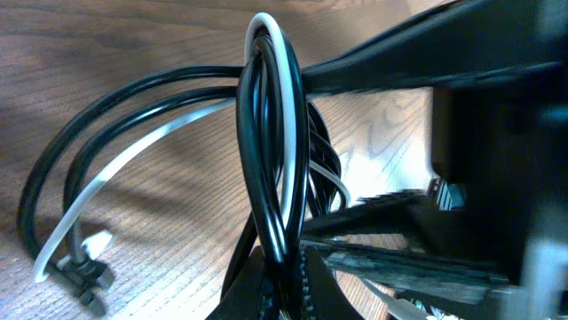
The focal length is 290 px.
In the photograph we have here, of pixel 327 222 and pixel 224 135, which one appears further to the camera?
pixel 224 135

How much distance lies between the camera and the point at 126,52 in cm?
19.2

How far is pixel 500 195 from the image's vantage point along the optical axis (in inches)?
3.64

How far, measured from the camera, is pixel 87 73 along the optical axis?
0.172 meters

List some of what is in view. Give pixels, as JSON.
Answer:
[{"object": "white cable", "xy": [124, 160]}, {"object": "black cable", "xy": [42, 166]}]

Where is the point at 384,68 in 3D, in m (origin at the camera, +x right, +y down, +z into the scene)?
(0.025, -0.023, 0.072)

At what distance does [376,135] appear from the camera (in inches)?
18.19

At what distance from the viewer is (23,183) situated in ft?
0.460

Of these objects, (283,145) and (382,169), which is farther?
(382,169)

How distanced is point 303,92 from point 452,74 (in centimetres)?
3.7

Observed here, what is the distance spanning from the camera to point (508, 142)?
86 mm

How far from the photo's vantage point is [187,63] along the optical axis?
22.7 centimetres

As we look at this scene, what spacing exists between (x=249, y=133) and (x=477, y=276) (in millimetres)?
82

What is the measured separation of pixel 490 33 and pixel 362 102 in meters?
0.399

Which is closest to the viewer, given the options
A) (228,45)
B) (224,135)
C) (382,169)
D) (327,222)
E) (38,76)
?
(327,222)

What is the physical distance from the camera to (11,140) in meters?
0.140

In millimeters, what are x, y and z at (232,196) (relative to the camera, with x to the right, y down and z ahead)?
(-43, 29, 230)

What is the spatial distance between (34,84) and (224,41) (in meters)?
0.151
